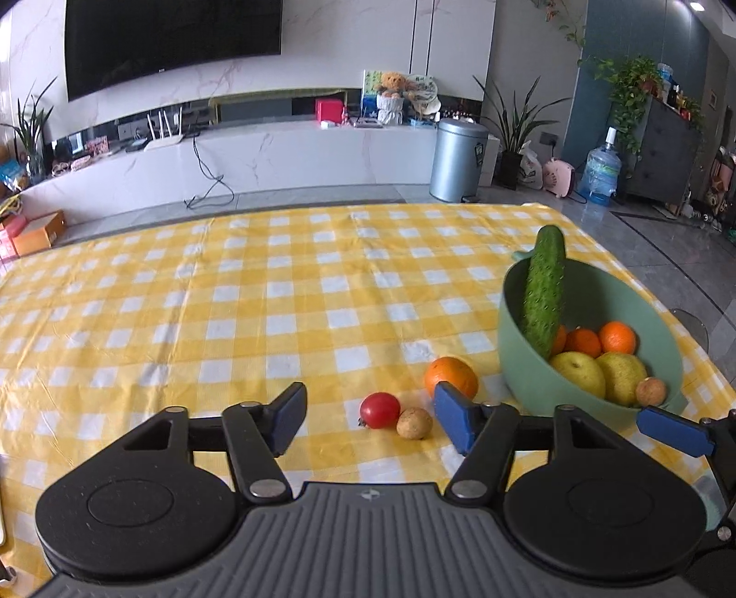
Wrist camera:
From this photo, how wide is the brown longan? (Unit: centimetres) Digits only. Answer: 2.7
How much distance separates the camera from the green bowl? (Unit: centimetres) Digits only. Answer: 24.3
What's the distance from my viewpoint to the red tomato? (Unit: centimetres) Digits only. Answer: 24.7
